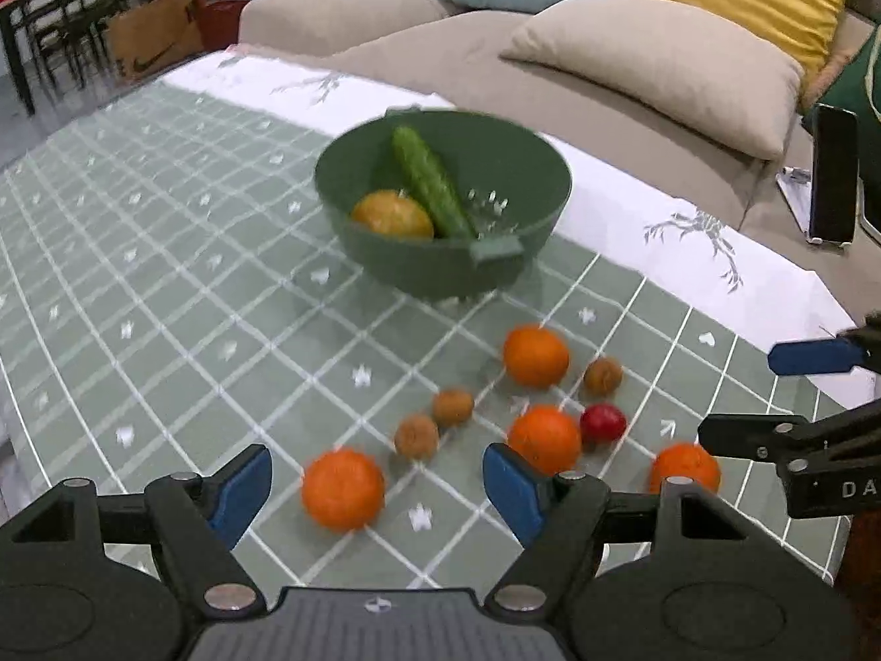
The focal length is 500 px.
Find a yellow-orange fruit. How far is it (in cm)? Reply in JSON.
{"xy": [393, 214], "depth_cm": 35.4}
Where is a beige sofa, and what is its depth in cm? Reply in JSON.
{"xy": [440, 59], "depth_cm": 68.6}
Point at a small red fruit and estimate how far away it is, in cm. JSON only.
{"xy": [603, 422], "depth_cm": 27.3}
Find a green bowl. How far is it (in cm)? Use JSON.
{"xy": [507, 173], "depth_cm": 41.1}
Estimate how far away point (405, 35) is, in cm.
79.7
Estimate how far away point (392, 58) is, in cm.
71.9
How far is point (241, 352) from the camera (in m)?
0.356
